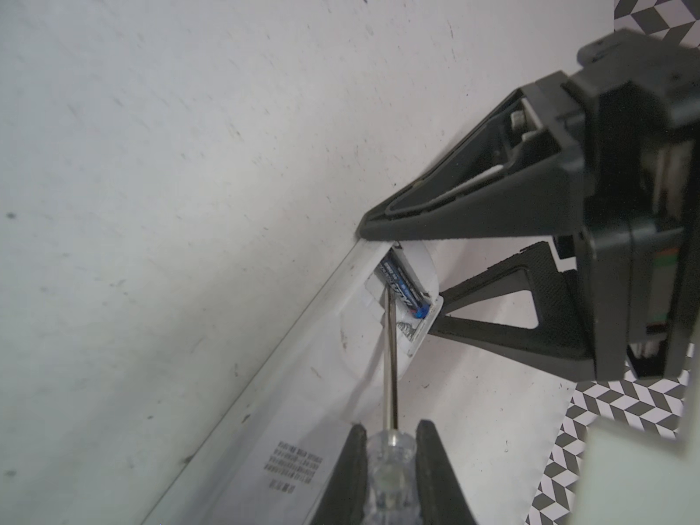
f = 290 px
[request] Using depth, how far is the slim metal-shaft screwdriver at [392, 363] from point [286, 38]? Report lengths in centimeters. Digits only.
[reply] 10.9
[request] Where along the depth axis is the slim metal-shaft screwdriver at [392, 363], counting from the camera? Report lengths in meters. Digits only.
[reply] 0.104
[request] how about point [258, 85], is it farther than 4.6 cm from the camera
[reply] Yes.
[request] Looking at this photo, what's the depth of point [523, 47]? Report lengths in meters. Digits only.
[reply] 0.198
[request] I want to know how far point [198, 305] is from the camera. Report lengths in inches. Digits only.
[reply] 3.7
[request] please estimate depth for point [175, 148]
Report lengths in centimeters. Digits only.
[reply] 8.7
